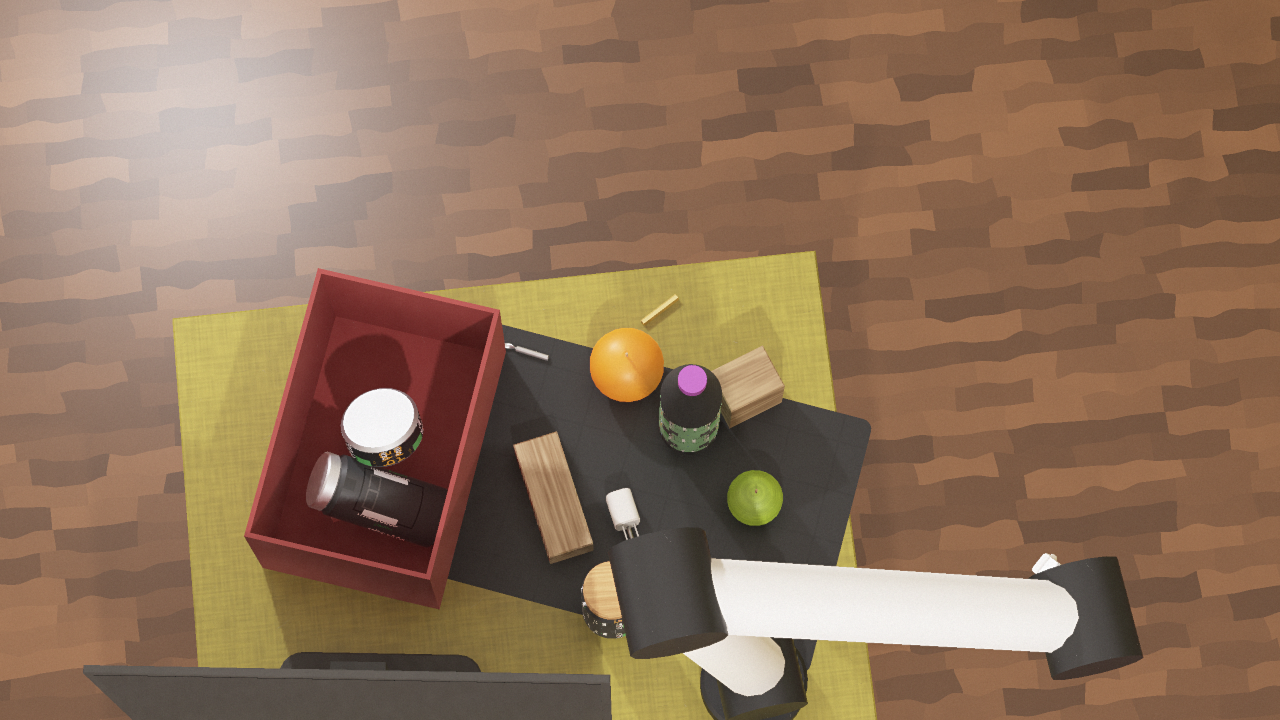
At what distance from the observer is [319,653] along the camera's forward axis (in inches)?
131.62

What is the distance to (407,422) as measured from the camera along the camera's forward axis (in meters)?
3.291

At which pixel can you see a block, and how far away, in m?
(748, 386), 3.354 m

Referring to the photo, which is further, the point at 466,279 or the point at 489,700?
the point at 466,279

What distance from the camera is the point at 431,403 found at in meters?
3.423

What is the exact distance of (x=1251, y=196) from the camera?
427.2cm

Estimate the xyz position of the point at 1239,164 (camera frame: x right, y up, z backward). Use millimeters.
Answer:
(833, 272, -4284)

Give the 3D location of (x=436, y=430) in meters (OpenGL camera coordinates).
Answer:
(-0.225, -0.078, -3.415)

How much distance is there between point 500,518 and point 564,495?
0.082m

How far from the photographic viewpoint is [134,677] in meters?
2.967

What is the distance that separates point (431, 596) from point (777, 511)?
0.388 m

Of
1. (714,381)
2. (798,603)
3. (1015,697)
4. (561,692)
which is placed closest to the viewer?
(798,603)

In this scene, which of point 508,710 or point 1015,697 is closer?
point 508,710

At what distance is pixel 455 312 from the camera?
331.1 centimetres

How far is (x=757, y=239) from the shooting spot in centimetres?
425.3

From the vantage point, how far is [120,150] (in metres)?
4.283

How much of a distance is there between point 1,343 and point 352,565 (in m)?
1.161

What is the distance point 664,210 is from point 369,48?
1.565ft
